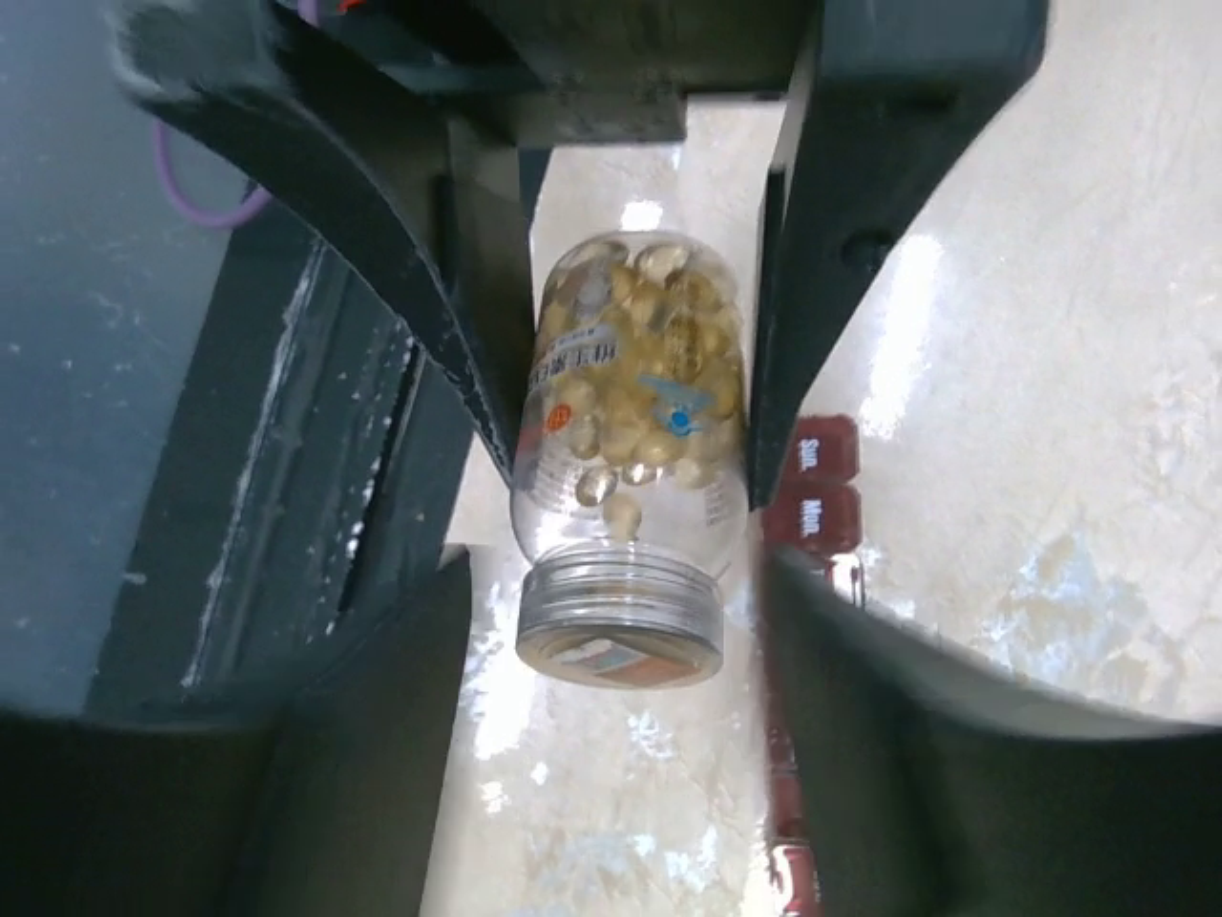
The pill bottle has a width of five centimetres.
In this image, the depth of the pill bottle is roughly fourteen centimetres.
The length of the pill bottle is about ten centimetres.
